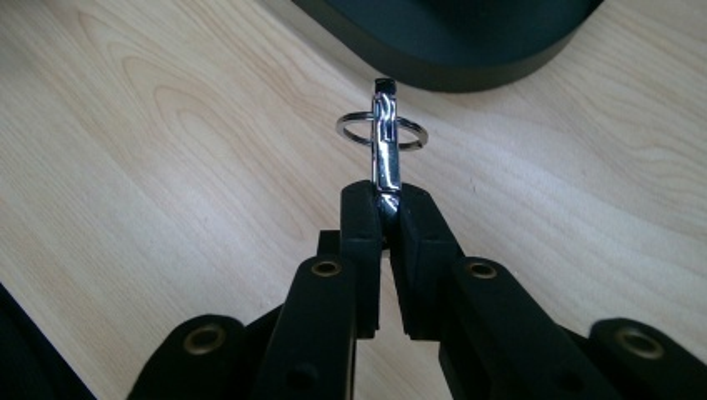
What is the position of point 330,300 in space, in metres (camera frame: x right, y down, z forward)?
(-0.004, 0.018, 0.063)

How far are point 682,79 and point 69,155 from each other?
0.338 meters

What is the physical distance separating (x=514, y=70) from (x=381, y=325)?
14.1cm

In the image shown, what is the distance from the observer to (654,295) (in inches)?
6.80

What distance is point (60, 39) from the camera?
0.723 feet

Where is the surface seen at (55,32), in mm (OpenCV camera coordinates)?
(-183, -103, 222)

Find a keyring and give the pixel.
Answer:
(382, 130)

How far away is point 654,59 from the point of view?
18.9 cm

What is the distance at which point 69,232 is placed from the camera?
0.660 feet

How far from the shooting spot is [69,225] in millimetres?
202

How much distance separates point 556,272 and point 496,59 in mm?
115

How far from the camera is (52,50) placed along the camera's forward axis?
0.721 ft

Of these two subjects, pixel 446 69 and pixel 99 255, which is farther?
pixel 99 255

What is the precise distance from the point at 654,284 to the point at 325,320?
0.190 metres

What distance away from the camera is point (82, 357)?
190mm

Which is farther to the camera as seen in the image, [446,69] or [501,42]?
[501,42]

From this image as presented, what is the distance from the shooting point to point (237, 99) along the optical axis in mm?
205
